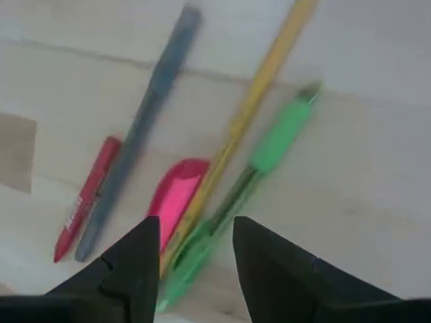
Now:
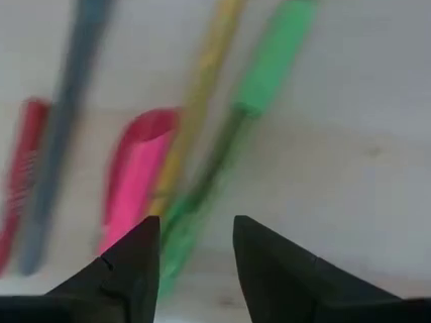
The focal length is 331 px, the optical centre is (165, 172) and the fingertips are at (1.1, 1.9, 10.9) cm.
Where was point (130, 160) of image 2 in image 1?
[169, 191]
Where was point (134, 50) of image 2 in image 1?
[185, 115]
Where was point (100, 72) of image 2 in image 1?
[160, 125]
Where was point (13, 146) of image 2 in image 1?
[92, 167]
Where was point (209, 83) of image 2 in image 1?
[233, 145]
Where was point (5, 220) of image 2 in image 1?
[74, 218]
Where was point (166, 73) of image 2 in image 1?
[204, 134]
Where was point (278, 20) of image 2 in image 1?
[285, 111]
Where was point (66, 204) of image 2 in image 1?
[119, 214]
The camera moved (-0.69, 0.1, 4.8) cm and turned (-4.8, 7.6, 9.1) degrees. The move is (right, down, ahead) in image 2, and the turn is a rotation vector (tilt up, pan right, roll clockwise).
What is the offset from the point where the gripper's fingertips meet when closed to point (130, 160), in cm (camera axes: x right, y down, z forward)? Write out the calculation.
Match in image 1: (169, 191)
Lens distortion: small
Without the rotation = (169, 191) rotated by (4.8, -7.6, -9.1) degrees = (126, 166)
Shift in y = 166 - 160 = 6 px, too small to triangulate
Depth by eye ~ 12.3 cm
Right of the camera = (x - centre x) * depth / focal length = (130 - 165) * 12.3 / 331 = -1.3 cm
Down from the camera = (y - centre y) * depth / focal length = (160 - 172) * 12.3 / 331 = -0.4 cm
Offset = (right, down, depth) - fingertips = (-1.3, -0.4, 12.3) - (1.1, 1.9, 10.9) = (-2.4, -2.3, 1.4) cm
Between the fingers? no
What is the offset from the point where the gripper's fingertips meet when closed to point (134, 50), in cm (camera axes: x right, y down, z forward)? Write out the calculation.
Match in image 1: (185, 115)
Lens distortion: small
Without the rotation = (185, 115) rotated by (4.8, -7.6, -9.1) degrees = (129, 87)
Shift in y = 87 - 50 = 37 px
Pixels from centre = 87 - 172 = -85 px
Depth = (focal length * move down - pixels from centre * move ahead) / shift = (331 * 0.1 - (-85) * 4.8) / 37 = (33.1 - (-408)) / 37 = 441.1 / 37 = 11.9 cm
Right of the camera = (x - centre x) * depth / focal length = (134 - 165) * 11.9 / 331 = -1.1 cm
Down from the camera = (y - centre y) * depth / focal length = (50 - 172) * 11.9 / 331 = -4.4 cm
Offset = (right, down, depth) - fingertips = (-1.1, -4.4, 11.9) - (1.1, 1.9, 10.9) = (-2.2, -6.3, 1.0) cm
Between the fingers? no
